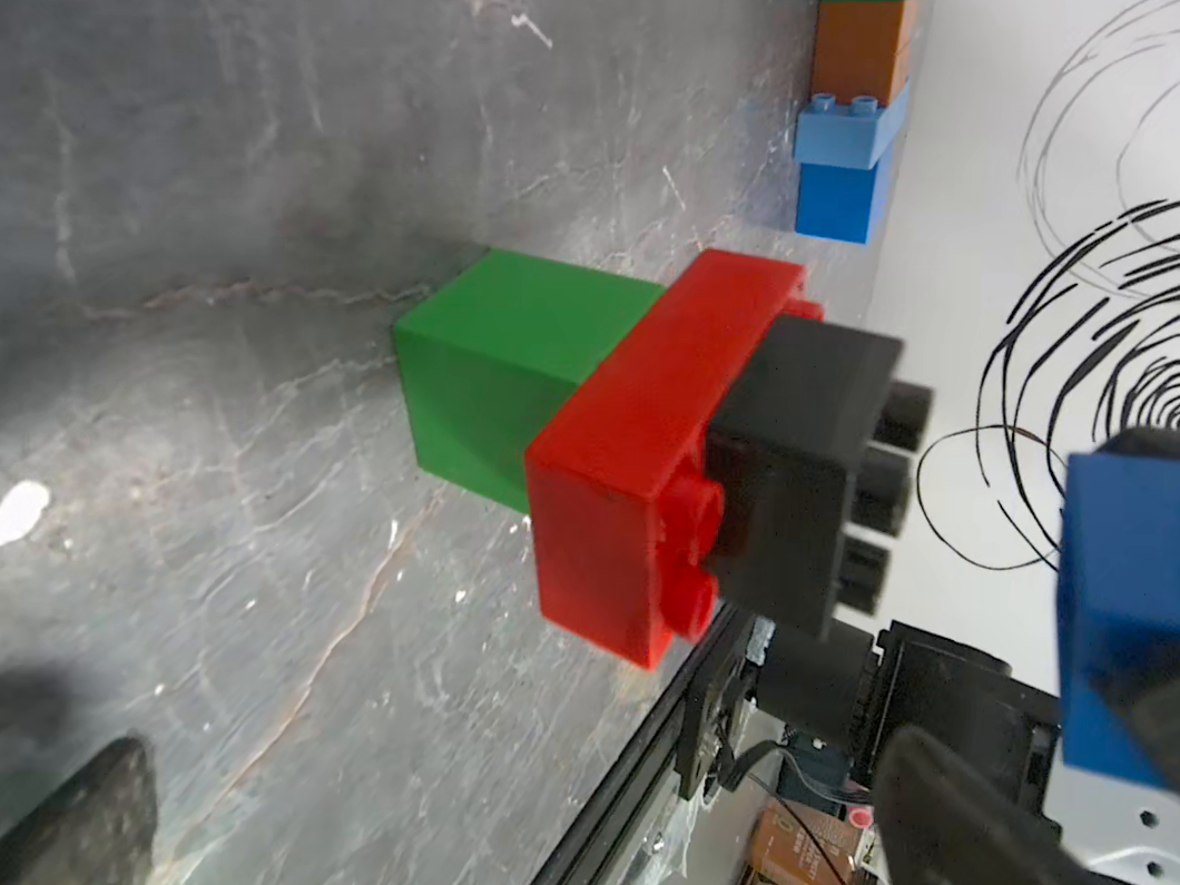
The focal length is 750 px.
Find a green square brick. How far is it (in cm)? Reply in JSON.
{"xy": [514, 362], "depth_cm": 11.9}
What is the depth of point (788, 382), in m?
0.106
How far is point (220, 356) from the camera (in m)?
0.103
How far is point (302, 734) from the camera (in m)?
0.134
